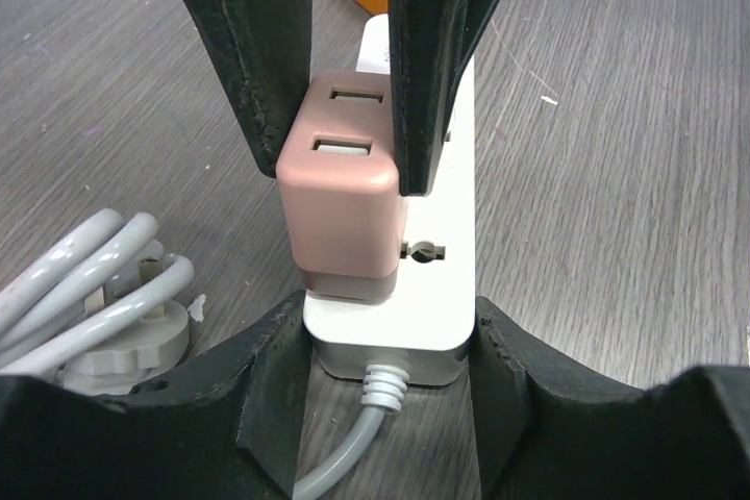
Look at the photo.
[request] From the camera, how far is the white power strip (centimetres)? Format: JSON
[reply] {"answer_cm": 12.1}
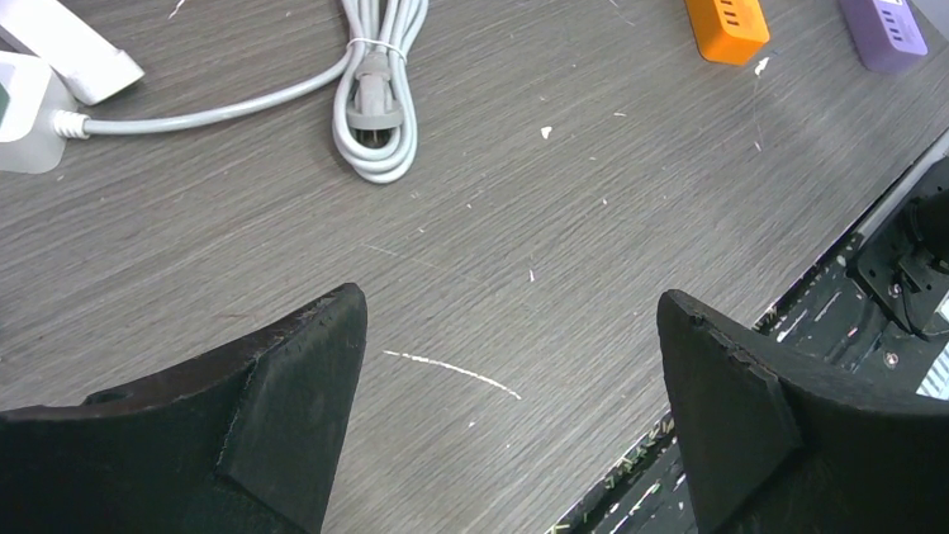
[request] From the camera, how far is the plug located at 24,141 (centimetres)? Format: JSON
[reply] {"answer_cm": 25.0}
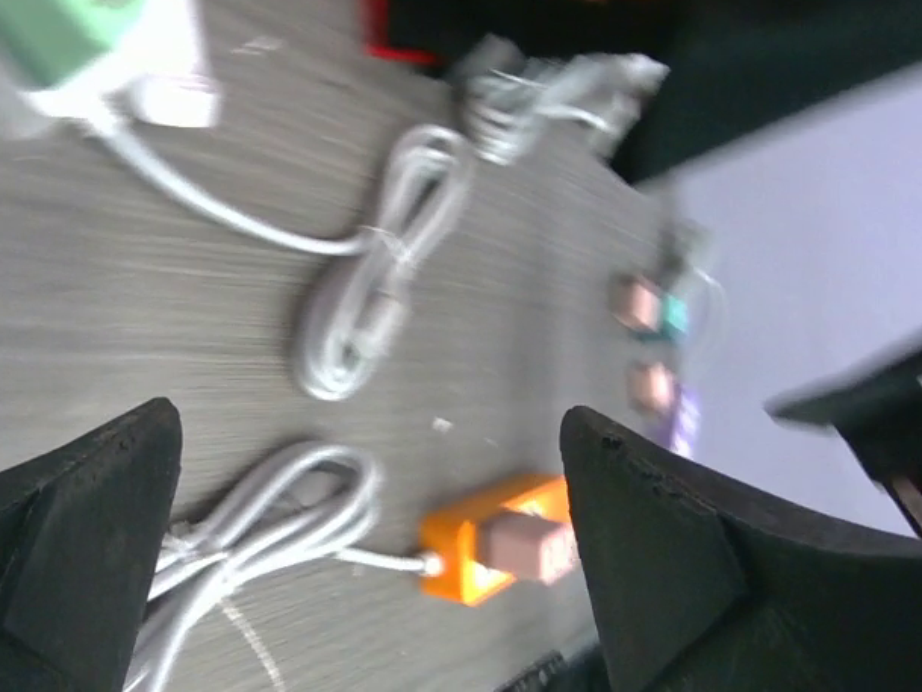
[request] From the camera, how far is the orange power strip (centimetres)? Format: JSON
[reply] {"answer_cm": 38.1}
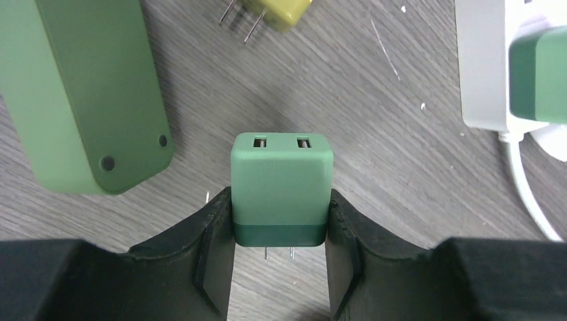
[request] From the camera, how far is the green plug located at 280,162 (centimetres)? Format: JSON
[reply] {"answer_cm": 11.4}
